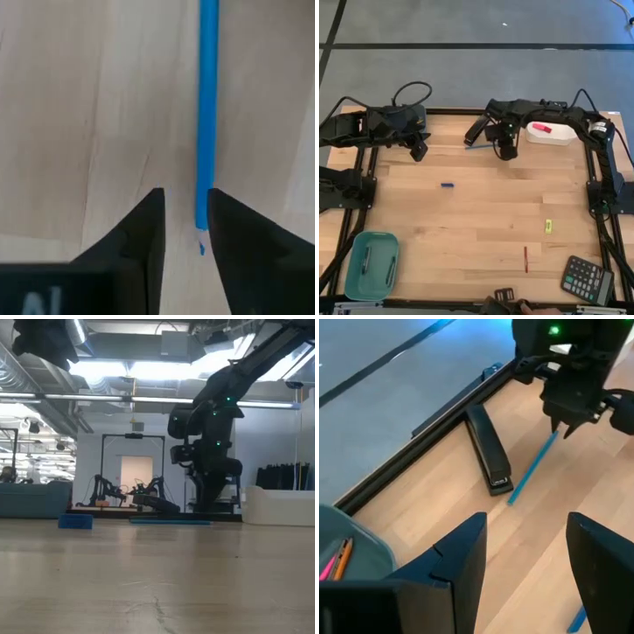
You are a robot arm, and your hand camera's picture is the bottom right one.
I need to move sideways to line up with the orange pencil at (x=344, y=558), and the move is 8 inches to the left.
Measured in the wrist cam image, the orange pencil at (x=344, y=558)'s vertical distance from the end effector's aim line is 6 inches down.
Looking down the gripper's axis, the fingertips are behind the orange pencil at (x=344, y=558) by 8 inches.
